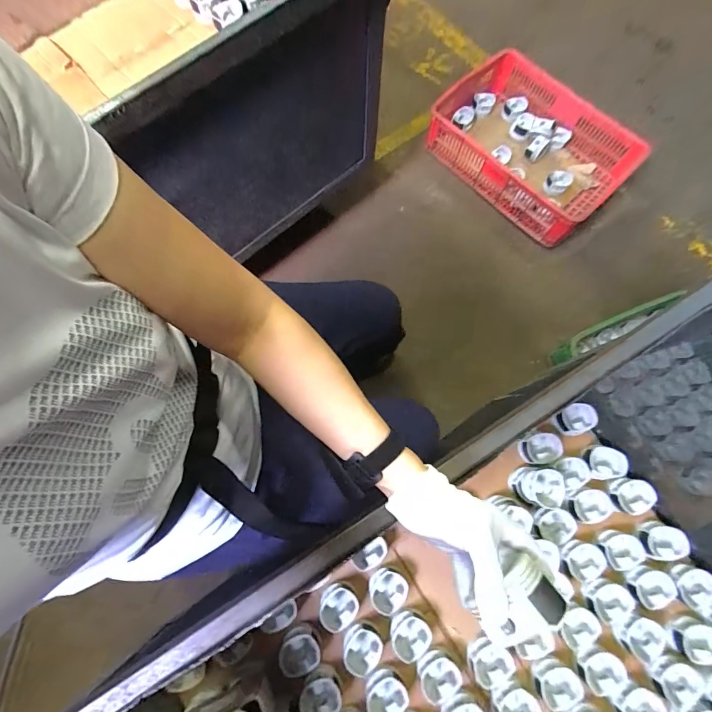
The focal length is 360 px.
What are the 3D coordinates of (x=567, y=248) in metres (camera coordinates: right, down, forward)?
(0.726, -0.371, 1.254)

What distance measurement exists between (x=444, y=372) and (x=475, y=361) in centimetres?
11.2

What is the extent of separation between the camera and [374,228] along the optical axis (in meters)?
1.160

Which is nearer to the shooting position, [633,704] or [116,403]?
[116,403]

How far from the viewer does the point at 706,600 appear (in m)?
0.727

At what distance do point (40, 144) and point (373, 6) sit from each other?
60.3cm

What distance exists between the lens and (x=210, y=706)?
64.5 cm

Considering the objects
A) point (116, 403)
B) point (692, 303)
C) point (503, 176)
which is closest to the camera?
point (116, 403)

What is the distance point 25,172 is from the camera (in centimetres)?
19.0

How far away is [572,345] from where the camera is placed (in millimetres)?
1009

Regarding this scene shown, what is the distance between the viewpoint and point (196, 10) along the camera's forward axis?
86.6 centimetres

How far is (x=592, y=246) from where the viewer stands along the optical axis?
125.4 cm

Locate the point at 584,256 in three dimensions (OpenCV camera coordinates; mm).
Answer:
(777, -338, 1242)

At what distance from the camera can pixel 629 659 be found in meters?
0.709

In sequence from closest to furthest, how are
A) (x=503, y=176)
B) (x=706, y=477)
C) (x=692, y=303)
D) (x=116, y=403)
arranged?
1. (x=116, y=403)
2. (x=692, y=303)
3. (x=706, y=477)
4. (x=503, y=176)

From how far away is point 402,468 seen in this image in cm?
34.8

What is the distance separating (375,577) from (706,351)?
42.87 inches

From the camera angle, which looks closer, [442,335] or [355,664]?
[355,664]

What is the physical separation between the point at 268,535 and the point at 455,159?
1.309 meters

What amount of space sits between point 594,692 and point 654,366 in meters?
0.819

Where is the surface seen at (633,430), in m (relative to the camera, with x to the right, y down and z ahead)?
(0.768, 0.205, 1.009)

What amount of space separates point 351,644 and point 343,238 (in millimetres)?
1069

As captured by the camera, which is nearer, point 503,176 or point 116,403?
point 116,403
